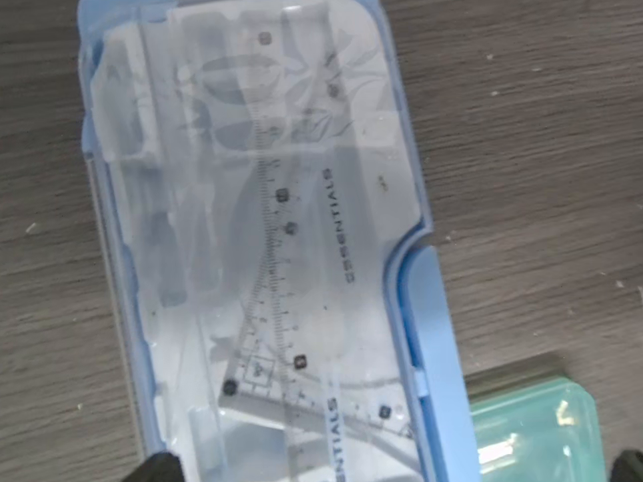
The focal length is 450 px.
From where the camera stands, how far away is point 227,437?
0.470 ft

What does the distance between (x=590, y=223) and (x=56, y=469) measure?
23.0 cm

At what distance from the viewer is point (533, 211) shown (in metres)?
0.183

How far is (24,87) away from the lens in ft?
0.565

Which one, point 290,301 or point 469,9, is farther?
point 469,9

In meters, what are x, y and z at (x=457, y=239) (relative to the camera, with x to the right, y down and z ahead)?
(0.058, -0.001, 0.183)

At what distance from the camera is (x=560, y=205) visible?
0.601ft

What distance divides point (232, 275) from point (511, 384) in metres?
0.128

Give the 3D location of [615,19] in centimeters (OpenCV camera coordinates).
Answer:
(13.0, -9.2, 18.0)

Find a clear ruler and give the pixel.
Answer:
(340, 444)

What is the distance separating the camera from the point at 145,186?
5.65 inches

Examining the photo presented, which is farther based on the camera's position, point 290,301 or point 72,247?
point 72,247

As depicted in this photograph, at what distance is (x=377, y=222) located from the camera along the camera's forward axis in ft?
0.483

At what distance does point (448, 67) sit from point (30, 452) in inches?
8.20

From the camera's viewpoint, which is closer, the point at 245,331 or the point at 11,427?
the point at 245,331

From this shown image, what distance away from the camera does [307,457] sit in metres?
0.143

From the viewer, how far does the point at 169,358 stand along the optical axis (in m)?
0.145

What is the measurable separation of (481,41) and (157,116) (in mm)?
129
